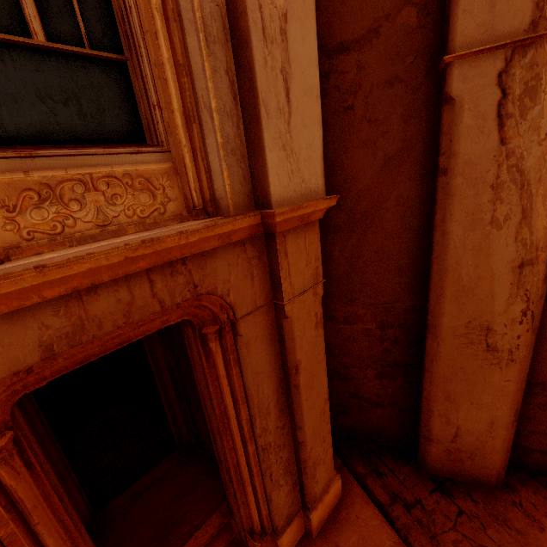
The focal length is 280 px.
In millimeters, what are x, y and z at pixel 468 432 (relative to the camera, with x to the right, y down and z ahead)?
(2855, 2327, 4019)

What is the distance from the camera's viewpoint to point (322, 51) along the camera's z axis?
3.28 m

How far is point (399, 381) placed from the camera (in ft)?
14.8

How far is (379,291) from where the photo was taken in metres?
4.08

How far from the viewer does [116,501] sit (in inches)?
181

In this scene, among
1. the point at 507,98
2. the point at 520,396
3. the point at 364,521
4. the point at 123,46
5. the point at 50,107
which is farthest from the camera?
the point at 364,521

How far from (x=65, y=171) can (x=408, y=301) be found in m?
4.11

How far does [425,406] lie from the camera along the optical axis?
4.19m

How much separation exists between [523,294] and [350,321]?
2.13 meters

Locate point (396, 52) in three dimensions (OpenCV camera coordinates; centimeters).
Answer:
(136, -246, 307)

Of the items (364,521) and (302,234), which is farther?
(364,521)

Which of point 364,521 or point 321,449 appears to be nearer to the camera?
point 321,449

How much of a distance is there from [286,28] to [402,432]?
19.2 feet

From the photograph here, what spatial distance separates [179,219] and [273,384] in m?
2.01

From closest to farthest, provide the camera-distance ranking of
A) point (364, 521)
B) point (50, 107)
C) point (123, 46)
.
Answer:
point (50, 107)
point (123, 46)
point (364, 521)

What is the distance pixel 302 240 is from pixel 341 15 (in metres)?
2.63

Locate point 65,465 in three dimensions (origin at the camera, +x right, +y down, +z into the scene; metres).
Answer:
(-2.99, 2.77, 3.96)

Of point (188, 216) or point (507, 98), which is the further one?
point (507, 98)

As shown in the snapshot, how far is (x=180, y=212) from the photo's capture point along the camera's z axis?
2.25m

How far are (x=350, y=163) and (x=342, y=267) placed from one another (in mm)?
1455

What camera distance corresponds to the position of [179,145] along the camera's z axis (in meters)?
2.16

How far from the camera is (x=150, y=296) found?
1.93 meters

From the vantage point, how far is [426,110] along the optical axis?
316cm
